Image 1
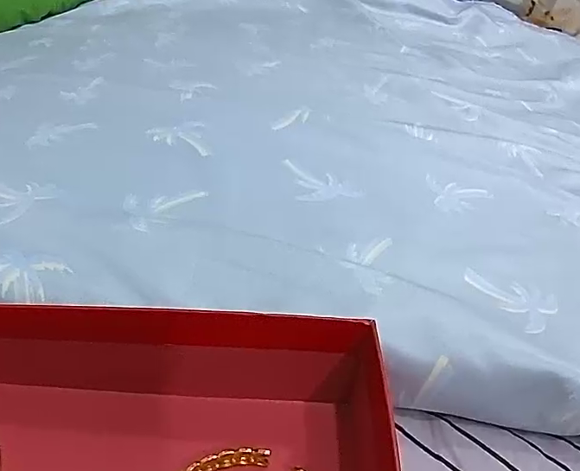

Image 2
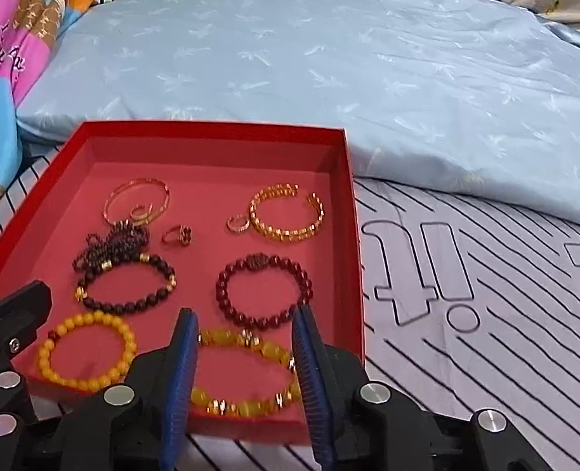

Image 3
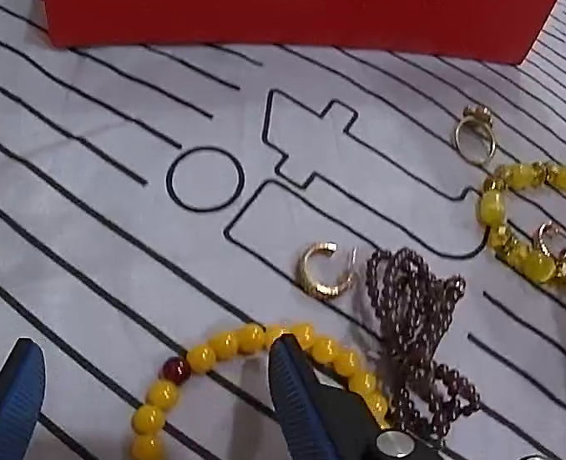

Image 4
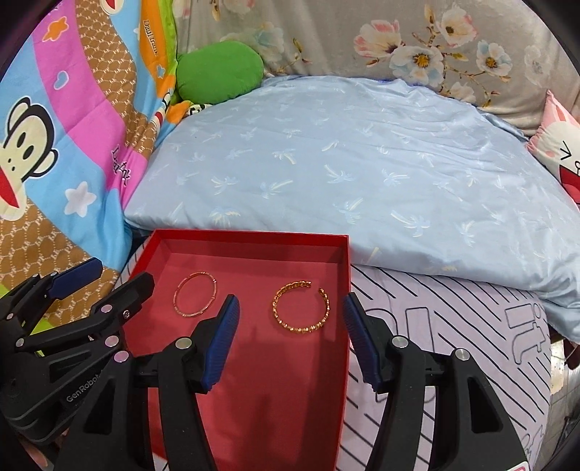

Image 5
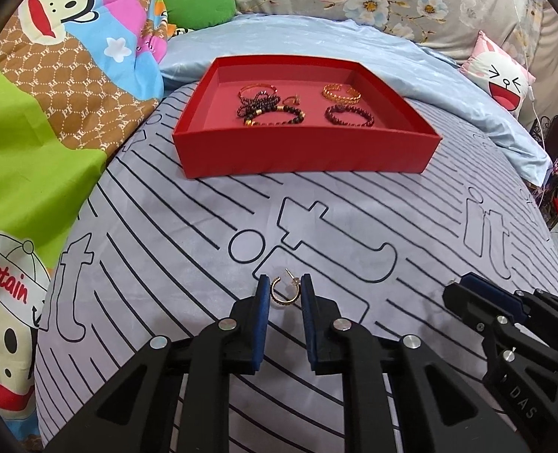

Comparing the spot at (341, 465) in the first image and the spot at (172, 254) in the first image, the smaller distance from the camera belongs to the spot at (341, 465) in the first image.
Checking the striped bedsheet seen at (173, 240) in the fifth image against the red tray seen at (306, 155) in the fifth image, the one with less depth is the striped bedsheet.
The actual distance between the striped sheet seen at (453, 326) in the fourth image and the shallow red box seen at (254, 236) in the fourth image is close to 24.2 centimetres.
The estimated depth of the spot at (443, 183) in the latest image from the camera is 20.3 centimetres.
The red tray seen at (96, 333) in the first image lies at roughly 19.5 centimetres from the camera.
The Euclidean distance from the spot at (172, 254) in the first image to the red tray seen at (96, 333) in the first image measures 5.7 centimetres.
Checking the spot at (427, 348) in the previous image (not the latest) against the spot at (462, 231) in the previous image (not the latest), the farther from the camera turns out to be the spot at (462, 231) in the previous image (not the latest).
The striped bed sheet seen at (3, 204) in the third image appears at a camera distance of 14.1 centimetres.
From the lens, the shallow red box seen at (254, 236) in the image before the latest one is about 23.6 centimetres away.
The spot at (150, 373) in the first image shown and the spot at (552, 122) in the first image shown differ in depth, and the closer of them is the spot at (150, 373) in the first image shown.
